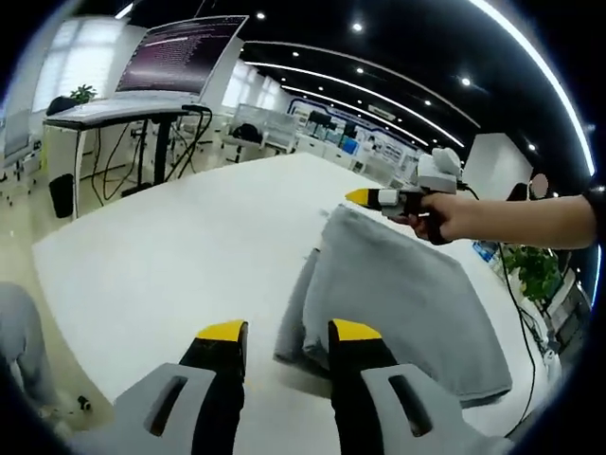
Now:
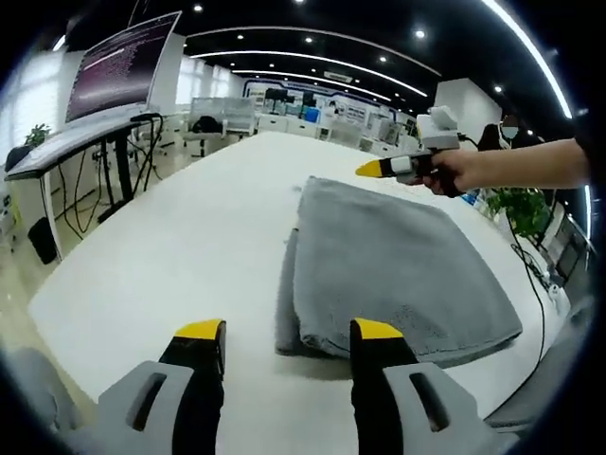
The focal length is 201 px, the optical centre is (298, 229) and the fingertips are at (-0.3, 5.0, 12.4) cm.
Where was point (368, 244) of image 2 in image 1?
[380, 277]
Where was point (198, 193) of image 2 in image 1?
[229, 195]
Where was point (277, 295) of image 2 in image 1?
[288, 303]
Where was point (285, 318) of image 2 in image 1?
[291, 326]
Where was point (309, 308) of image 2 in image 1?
[316, 321]
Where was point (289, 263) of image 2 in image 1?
[305, 278]
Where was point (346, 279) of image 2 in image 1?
[353, 304]
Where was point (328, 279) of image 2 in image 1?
[338, 300]
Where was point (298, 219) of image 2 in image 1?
[321, 241]
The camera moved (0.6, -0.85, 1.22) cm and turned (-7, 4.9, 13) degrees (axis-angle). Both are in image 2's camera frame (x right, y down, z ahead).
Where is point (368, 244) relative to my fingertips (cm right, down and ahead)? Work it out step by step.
In image 1: (380, 277)
Lens distortion: too large to triangulate
Estimated depth ≈ 24.1 cm
Right of the camera ≈ 8.8 cm
Down from the camera ≈ 1.8 cm
Offset = (right, down, depth) - fingertips = (8.8, 1.8, 24.1) - (-0.3, 5.0, 12.4) = (9.1, -3.2, 11.7) cm
Would closing now pinch that exact spot? no
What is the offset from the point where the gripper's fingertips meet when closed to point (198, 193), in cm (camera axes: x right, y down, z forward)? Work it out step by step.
In image 1: (229, 195)
Lens distortion: small
Corrected for the turn = (229, 195) rotated by (7, -4.9, -13) degrees = (198, 187)
Parallax in y = 187 - 193 = -6 px, too small to triangulate
Estimated depth ≈ 26.9 cm
Right of the camera ≈ -14.9 cm
Down from the camera ≈ -5.3 cm
Offset = (right, down, depth) - fingertips = (-14.9, -5.3, 26.9) - (-0.3, 5.0, 12.4) = (-14.6, -10.3, 14.5) cm
Would closing now pinch that exact spot? no
